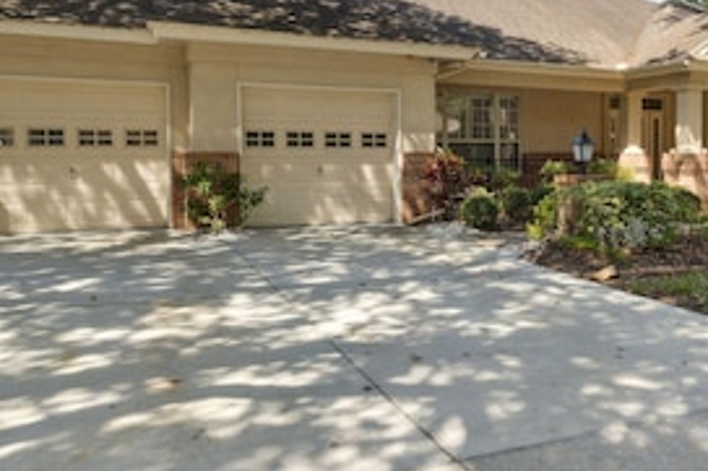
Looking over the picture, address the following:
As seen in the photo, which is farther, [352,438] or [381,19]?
[381,19]

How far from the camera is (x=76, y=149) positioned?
40.1 feet

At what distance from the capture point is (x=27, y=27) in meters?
11.0

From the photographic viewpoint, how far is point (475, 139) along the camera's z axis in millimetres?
14857

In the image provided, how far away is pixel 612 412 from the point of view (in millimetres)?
3910

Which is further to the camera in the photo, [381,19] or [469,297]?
[381,19]

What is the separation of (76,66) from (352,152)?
177 inches

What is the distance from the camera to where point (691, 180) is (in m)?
13.3

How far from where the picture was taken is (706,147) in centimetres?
1515

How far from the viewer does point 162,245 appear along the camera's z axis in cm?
1066

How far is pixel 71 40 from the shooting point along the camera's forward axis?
11.5m

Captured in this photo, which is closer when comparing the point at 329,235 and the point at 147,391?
the point at 147,391

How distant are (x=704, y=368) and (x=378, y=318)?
2760 mm

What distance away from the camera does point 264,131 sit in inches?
481

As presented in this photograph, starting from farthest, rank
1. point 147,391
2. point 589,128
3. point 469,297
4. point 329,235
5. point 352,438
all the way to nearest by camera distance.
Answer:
1. point 589,128
2. point 329,235
3. point 469,297
4. point 147,391
5. point 352,438

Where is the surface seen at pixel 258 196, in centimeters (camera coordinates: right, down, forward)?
(-145, -71, 1208)

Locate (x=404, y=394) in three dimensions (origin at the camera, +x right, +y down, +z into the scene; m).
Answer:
(0.35, 0.95, 4.42)

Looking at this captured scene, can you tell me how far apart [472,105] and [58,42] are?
769 centimetres

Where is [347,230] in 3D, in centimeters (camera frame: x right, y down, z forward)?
(-1, -13, 1188)

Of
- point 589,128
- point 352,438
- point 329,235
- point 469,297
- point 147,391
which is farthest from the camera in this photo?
point 589,128

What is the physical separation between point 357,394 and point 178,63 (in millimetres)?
9086

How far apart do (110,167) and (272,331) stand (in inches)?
292

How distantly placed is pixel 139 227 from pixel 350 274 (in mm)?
5624
